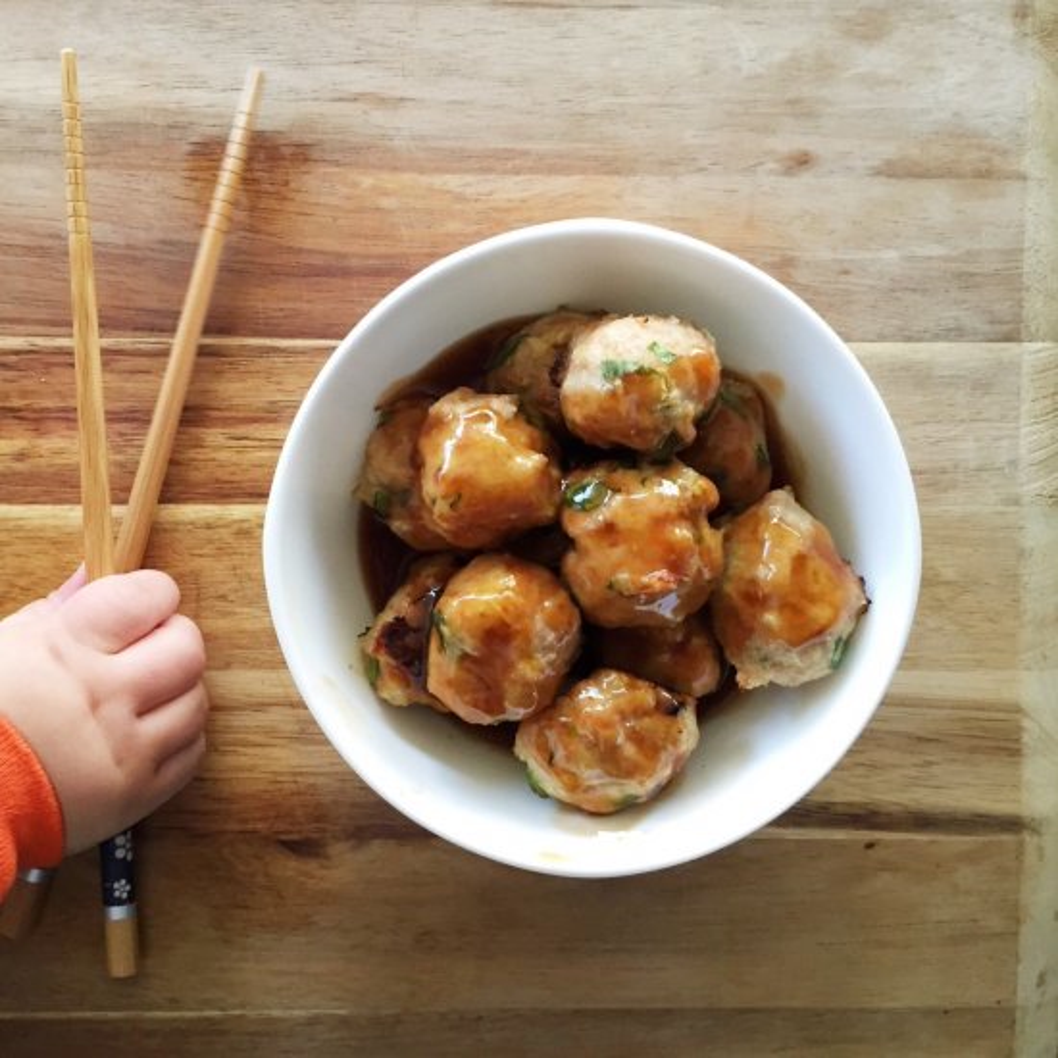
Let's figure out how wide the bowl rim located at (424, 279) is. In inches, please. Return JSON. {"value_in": 6.0}
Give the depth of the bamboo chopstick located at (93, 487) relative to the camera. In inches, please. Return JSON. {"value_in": 19.6}
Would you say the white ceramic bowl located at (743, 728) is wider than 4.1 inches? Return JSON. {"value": true}
